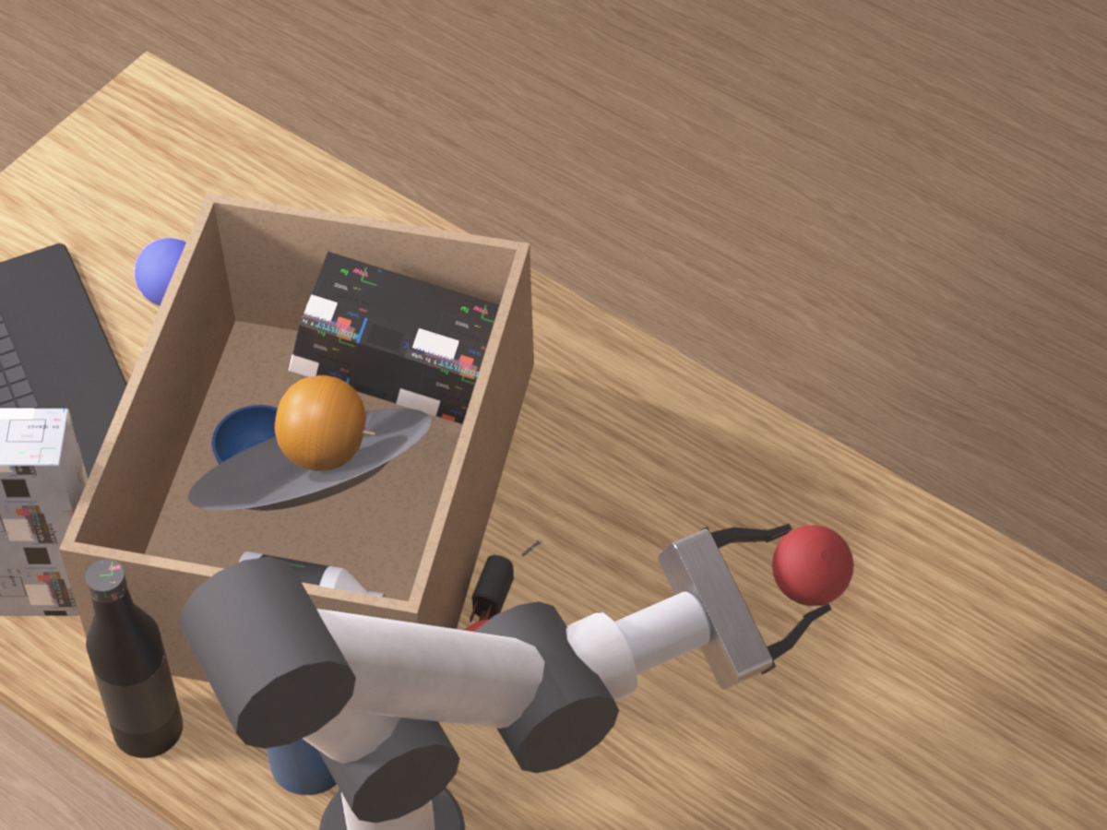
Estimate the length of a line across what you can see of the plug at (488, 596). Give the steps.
Physical size ≈ 5.9 cm
Edges: (479, 620), (504, 557)
Apparent size = √((504 − 479)² + (620 − 557)²) = 68 px
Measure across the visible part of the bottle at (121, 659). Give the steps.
Physical size ≈ 5.8 cm
Edges: (93, 668), (163, 647)
Apparent size = √((163 − 93)² + (668 − 647)²) = 73 px
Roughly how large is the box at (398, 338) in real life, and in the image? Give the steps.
Physical size ≈ 16.0 cm
Edges: (305, 310), (480, 364)
Apparent size = √((480 − 305)² + (364 − 310)²) = 183 px
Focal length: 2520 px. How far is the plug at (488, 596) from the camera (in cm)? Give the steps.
Distance from the camera = focal length × physical size / apparent size = 2520 × 5.9 / 68 = 218.6 cm
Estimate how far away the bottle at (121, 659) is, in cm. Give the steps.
Distance from the camera = focal length × physical size / apparent size = 2520 × 5.8 / 73 = 200.2 cm
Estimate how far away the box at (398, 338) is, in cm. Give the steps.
Distance from the camera = focal length × physical size / apparent size = 2520 × 16.0 / 183 = 220.3 cm
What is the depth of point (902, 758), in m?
2.106
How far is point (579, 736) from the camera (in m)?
1.954
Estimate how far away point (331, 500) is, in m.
2.276
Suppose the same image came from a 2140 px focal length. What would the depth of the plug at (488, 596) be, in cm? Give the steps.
Distance from the camera = focal length × physical size / apparent size = 2140 × 5.9 / 68 = 185.7 cm
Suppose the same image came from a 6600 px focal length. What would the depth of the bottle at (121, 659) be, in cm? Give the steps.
Distance from the camera = focal length × physical size / apparent size = 6600 × 5.8 / 73 = 524.4 cm
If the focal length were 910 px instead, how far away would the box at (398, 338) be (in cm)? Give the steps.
Distance from the camera = focal length × physical size / apparent size = 910 × 16.0 / 183 = 79.6 cm
